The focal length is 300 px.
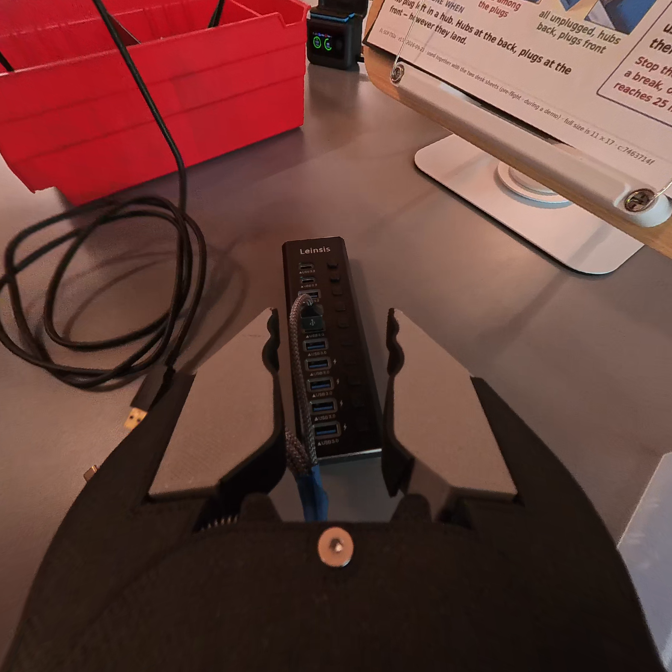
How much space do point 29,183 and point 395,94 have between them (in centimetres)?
32.1

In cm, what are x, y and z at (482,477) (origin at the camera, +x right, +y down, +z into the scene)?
(3.1, 3.0, 6.5)

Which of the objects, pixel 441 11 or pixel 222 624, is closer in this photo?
pixel 222 624

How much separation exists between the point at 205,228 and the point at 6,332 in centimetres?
16.8

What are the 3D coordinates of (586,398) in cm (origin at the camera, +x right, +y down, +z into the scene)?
(16.6, 4.2, 20.1)

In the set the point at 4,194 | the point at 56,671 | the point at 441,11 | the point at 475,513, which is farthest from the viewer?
the point at 4,194

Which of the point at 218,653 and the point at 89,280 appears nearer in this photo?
the point at 218,653

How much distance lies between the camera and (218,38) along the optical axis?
10.20 inches

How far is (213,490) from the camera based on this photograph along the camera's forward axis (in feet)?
0.201

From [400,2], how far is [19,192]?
395 mm

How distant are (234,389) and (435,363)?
6.3cm

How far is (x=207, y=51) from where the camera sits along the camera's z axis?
26.1cm

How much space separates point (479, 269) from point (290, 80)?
28.1 centimetres

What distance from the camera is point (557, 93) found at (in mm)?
188

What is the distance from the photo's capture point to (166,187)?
12.33 inches

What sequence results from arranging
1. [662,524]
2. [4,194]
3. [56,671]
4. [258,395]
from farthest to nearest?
[4,194] → [662,524] → [258,395] → [56,671]

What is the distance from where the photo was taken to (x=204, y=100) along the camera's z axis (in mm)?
287

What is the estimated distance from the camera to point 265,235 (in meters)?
0.279

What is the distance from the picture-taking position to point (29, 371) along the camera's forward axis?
20.8 cm

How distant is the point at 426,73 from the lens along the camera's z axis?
0.236 metres

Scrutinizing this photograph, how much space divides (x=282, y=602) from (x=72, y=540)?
0.133 ft

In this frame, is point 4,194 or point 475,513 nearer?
point 475,513

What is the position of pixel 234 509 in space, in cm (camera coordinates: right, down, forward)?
(-2.2, 3.7, 6.5)
